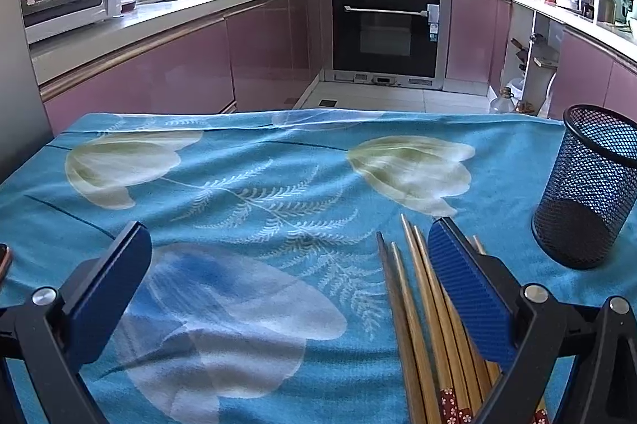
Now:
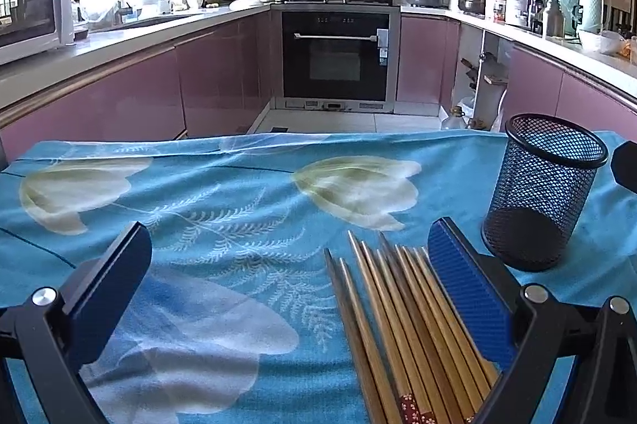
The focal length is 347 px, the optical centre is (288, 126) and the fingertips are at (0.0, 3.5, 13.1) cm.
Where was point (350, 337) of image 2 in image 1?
[397, 325]
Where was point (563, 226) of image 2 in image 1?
[610, 224]
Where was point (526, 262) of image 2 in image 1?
[573, 259]
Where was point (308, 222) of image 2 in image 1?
[361, 203]
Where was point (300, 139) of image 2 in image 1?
[354, 116]
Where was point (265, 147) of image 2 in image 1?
[318, 123]
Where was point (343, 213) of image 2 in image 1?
[397, 195]
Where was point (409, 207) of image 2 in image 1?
[462, 193]
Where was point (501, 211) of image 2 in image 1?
[553, 203]
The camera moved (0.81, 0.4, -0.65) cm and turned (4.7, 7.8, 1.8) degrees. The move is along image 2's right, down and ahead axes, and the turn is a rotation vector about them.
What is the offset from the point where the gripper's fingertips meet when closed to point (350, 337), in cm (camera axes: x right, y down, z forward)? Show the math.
Match in image 1: (397, 325)
Lens distortion: large, but it has little effect on this depth
With the camera's turn undone = (397, 325) rotated by (-4.7, -7.8, -1.8) degrees = (358, 354)
Shift in y = 354 - 337 = 17 px
Pixels from centre = 354 - 126 = 228 px
Depth = (focal length * move down - pixels from centre * move ahead) / shift = (347 * 0.4 - 228 * (-0.65)) / 17 = (138.8 - (-148.2)) / 17 = 287 / 17 = 16.9 cm
Right of the camera ≈ 3.5 cm
Down from the camera ≈ 12.1 cm
Offset = (right, down, depth) - fingertips = (3.5, 12.1, 16.9) - (0.0, 3.5, 13.1) = (3.5, 8.6, 3.8) cm
Between the fingers? no
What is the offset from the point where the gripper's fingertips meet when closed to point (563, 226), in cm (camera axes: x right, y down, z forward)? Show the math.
Match in image 1: (610, 224)
Lens distortion: too large to triangulate
Depth ≈ 18.5 cm
Right of the camera ≈ 20.1 cm
Down from the camera ≈ 7.4 cm
Offset = (right, down, depth) - fingertips = (20.1, 7.4, 18.5) - (0.0, 3.5, 13.1) = (20.1, 3.9, 5.4) cm
Between the fingers? no
